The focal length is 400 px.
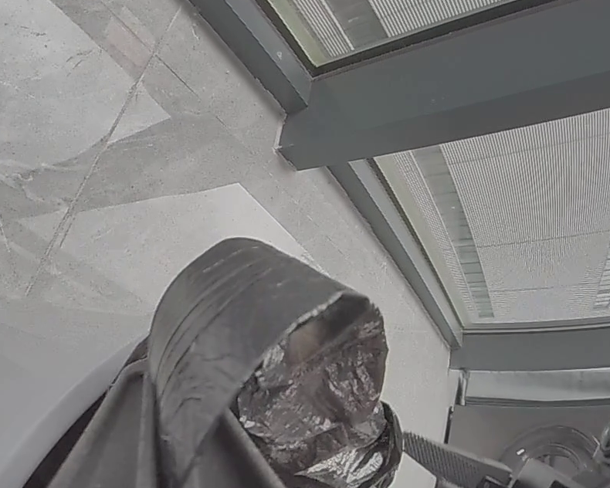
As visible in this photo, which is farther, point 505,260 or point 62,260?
point 505,260

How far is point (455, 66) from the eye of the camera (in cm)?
53.3

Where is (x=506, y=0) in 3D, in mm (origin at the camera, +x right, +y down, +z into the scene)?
(309, -317, 508)

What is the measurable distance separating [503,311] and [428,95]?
1.24m

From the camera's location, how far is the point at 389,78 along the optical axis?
0.59 metres

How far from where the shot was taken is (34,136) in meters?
0.29

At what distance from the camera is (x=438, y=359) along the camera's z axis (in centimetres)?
162.8

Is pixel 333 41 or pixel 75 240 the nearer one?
pixel 75 240

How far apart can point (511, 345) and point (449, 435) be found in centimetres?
46.9

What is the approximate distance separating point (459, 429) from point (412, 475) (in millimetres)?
515

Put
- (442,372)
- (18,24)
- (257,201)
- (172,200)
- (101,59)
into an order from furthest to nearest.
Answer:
(442,372) → (257,201) → (172,200) → (101,59) → (18,24)

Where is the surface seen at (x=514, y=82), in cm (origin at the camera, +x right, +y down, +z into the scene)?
(27.3, -18.4, 48.0)

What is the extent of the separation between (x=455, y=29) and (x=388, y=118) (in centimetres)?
17.7

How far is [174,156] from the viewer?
44.4 cm

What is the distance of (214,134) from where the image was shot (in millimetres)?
511

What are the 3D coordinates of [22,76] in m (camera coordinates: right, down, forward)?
(-0.245, -0.145, 0.273)

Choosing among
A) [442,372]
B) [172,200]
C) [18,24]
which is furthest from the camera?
[442,372]

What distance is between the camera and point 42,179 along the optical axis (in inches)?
11.69

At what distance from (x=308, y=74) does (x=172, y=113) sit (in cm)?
30.8

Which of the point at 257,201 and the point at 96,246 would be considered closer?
the point at 96,246

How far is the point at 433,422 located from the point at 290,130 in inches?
54.57

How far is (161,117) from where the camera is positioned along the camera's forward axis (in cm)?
42.8

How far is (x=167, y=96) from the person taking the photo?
1.430 feet
